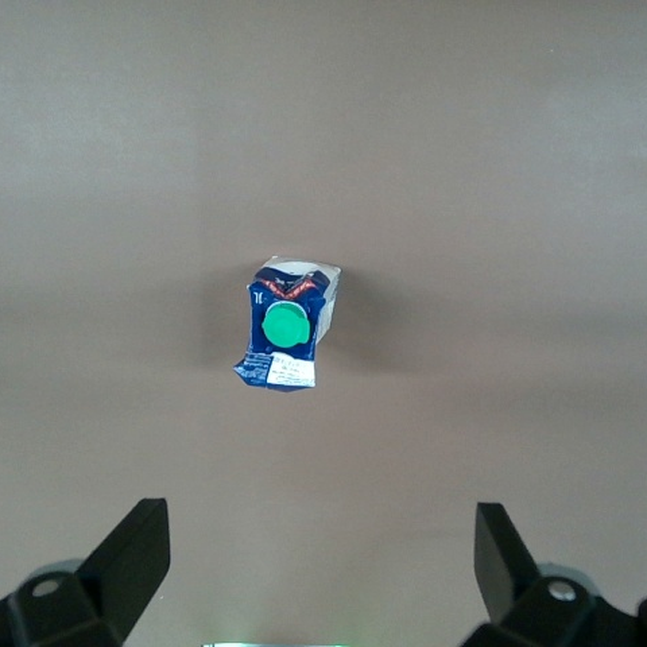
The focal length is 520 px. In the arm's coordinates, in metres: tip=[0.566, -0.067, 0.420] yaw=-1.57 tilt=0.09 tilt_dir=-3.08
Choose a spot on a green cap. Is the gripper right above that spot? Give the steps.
Green cap: at (285, 324)
Spot straight below the gripper: (346, 301)
Error right in the image ≈ -0.041 m
Error up in the image ≈ 0.015 m (as if seen from straight overhead; perspective puts the point's pixel below the landing spot)
Image right, in the arm's axes = (cos(yaw), sin(yaw)) = (cos(-1.57), sin(-1.57)) = (0.001, -1.000)
Image up, in the arm's axes = (-sin(yaw), cos(yaw)) = (1.000, 0.001)
Move = error right * image right + error up * image up = -0.041 * (0.001, -1.000) + 0.015 * (1.000, 0.001) = (0.015, 0.041) m
Target = tip + move = (0.566, -0.067) + (0.015, 0.041) = (0.581, -0.026) m
Distance to move = sqrt(0.015^2 + 0.041^2) = 0.044 m
Lined up (within 0.02 m)? 0.044 >= 0.02, so no
